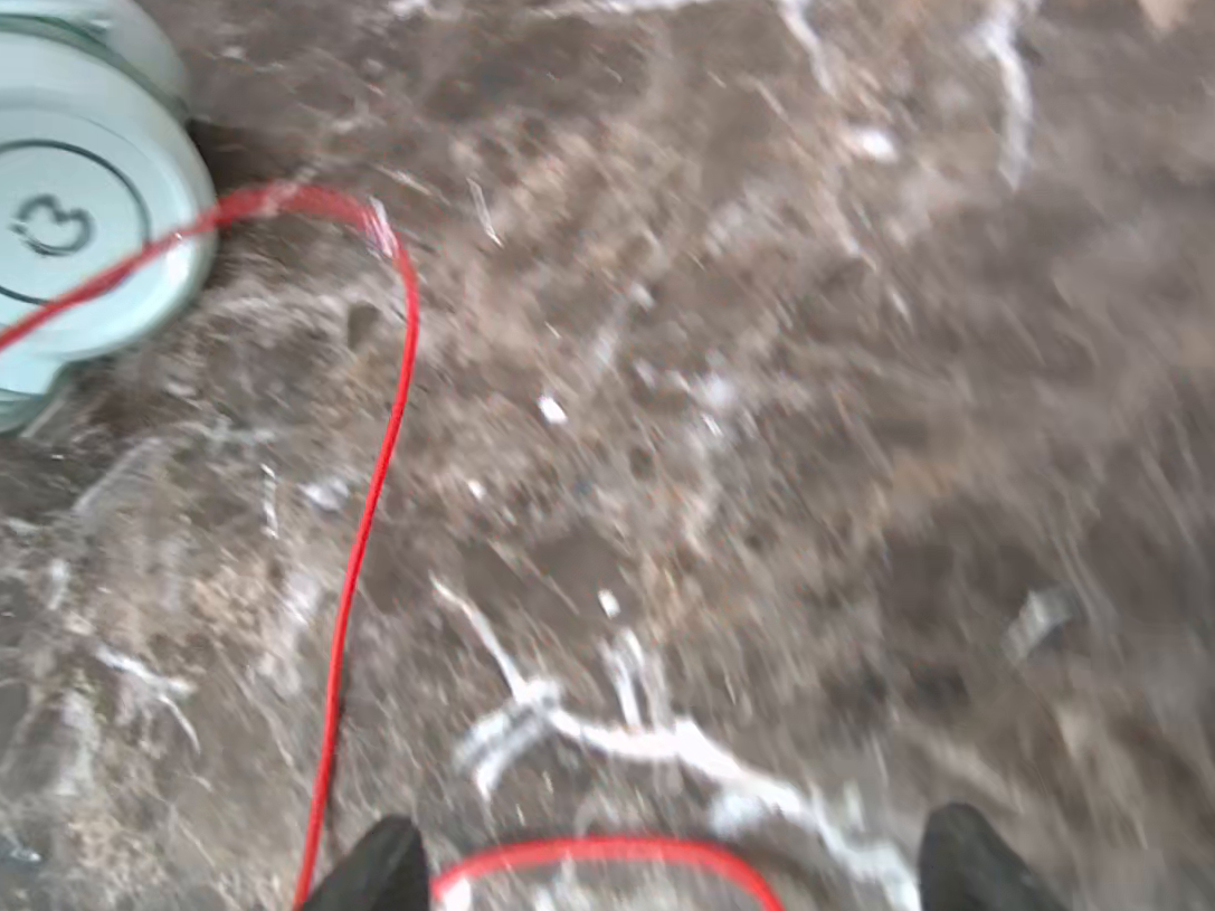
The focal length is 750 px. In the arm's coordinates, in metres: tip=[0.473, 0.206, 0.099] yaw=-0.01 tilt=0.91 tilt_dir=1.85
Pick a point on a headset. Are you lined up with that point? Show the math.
Headset: at (3, 160)
Going straight down, the gripper lands at: (798, 806)
Error right in the image ≈ -0.216 m
Error up in the image ≈ 0.166 m
Image right, in the arm's axes = (cos(yaw), sin(yaw)) = (cos(-0.01), sin(-0.01)) = (1.000, -0.010)
Image up, in the arm's axes = (-sin(yaw), cos(yaw)) = (0.010, 1.000)
Move = error right × image right + error up × image up = -0.216 × (1.000, -0.010) + 0.166 × (0.010, 1.000) = (-0.214, 0.168) m
Goal = tip + move = (0.473, 0.206) + (-0.214, 0.168) = (0.259, 0.374) m
Length of the move = √((-0.214)² + 0.168²) = 0.272 m
Lined up (within 0.02 m)? 0.272 ≥ 0.02, so no
